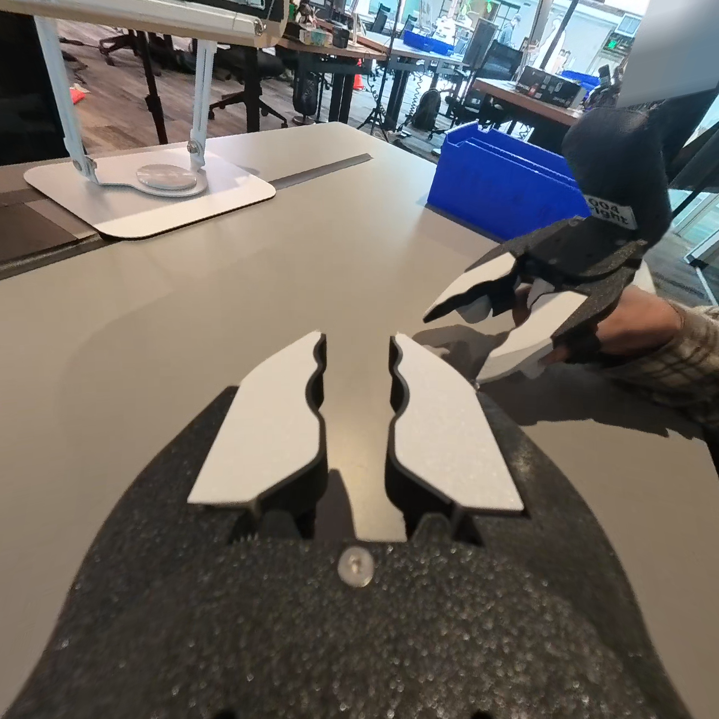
Operator: Estimate how far point (248, 125) lies from point (183, 64) in the physical scene.
Options: 7.0 feet | 4.2 feet | 1.6 feet | 2.6 feet
Robot: 7.0 feet
Operator: In the actual world, point (691, 170) is how far from point (556, 224)?
Options: 3.8 feet | 8.0 feet | 5.5 feet | 2.6 feet
Robot: 5.5 feet
Operator: How far apart, point to point, are point (199, 386) and point (576, 53)?
Options: 10.8 feet | 21.6 feet | 5.4 feet
Robot: 21.6 feet
Operator: What's the distance to point (556, 224) from the camera position?
Options: 6.5 feet | 0.8 feet | 3.3 feet | 1.6 feet
Robot: 0.8 feet
Operator: Which object, point (248, 125) or point (199, 386), has more distance to the camera?
Options: point (248, 125) | point (199, 386)
Robot: point (248, 125)
